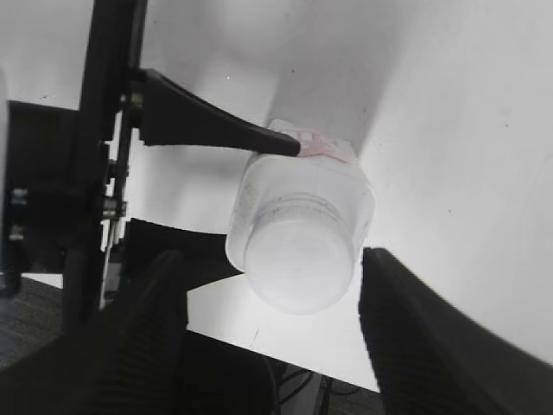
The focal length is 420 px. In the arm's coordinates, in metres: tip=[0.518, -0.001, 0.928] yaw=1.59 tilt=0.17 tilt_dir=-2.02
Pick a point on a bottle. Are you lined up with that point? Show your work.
Bottle: at (302, 194)
Spot straight below the gripper: (284, 240)
Error right in the image ≈ 0.004 m
Error up in the image ≈ 0.010 m
Image right, in the arm's axes = (cos(yaw), sin(yaw)) = (cos(1.59), sin(1.59)) = (-0.019, 1.000)
Image up, in the arm's axes = (-sin(yaw), cos(yaw)) = (-1.000, -0.019)
Move = error right × image right + error up × image up = 0.004 × (-0.019, 1.000) + 0.010 × (-1.000, -0.019) = (-0.010, 0.004) m
Goal = tip + move = (0.518, -0.001) + (-0.010, 0.004) = (0.508, 0.003) m
Length of the move = √((-0.010)² + 0.004²) = 0.011 m
Lined up (within 0.02 m)? 0.011 < 0.02, so yes
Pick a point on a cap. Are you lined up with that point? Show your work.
Cap: at (299, 268)
Spot straight below the gripper: (284, 240)
Error right in the image ≈ 0.005 m
Error up in the image ≈ -0.010 m
Image right, in the arm's axes = (cos(yaw), sin(yaw)) = (cos(1.59), sin(1.59)) = (-0.019, 1.000)
Image up, in the arm's axes = (-sin(yaw), cos(yaw)) = (-1.000, -0.019)
Move = error right × image right + error up × image up = 0.005 × (-0.019, 1.000) + (-0.010) × (-1.000, -0.019) = (0.010, 0.005) m
Goal = tip + move = (0.518, -0.001) + (0.010, 0.005) = (0.528, 0.004) m
Length of the move = √(0.010² + 0.005²) = 0.011 m
Lined up (within 0.02 m)? 0.011 < 0.02, so yes
